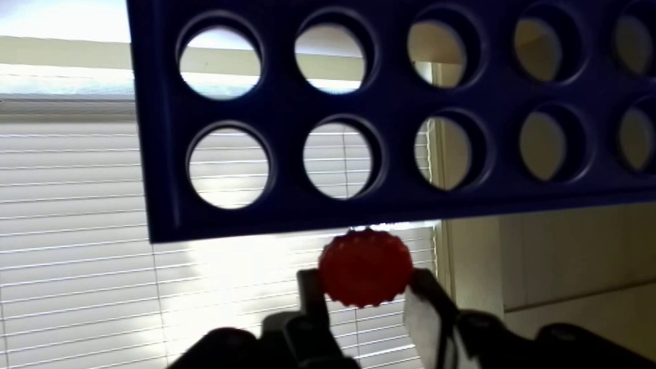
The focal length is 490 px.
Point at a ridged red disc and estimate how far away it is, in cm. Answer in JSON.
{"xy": [365, 268], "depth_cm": 15.5}
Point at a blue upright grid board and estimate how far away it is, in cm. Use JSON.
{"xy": [274, 226], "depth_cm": 15.4}
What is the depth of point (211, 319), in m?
0.75
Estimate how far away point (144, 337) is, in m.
0.71
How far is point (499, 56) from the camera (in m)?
0.16
